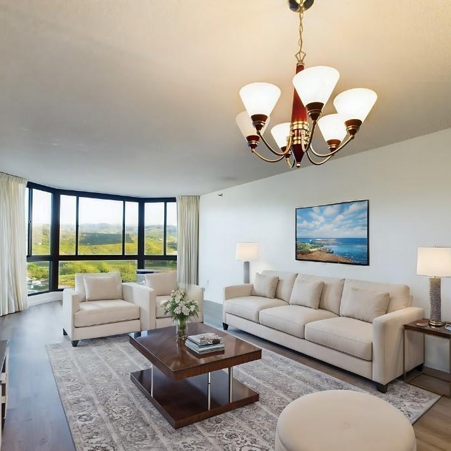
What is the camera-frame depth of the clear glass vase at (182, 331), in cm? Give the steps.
Edges: (182, 319), (180, 340)
True size across the line of sight ~ 19.0 cm
Size in the image = sqrt((182 - 180)**2 + (340 - 319)**2) = 21 px
Focal length ~ 320 px
Depth = focal length * true size / size in the image = 320 * 19.0 / 21 = 289.5 cm
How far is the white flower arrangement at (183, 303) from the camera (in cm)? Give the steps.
Edges: (170, 293), (198, 317)
True size across the line of sight ~ 32.6 cm
Size in the image = sqrt((198 - 170)**2 + (317 - 293)**2) = 37 px
Depth = focal length * true size / size in the image = 320 * 32.6 / 37 = 281.9 cm
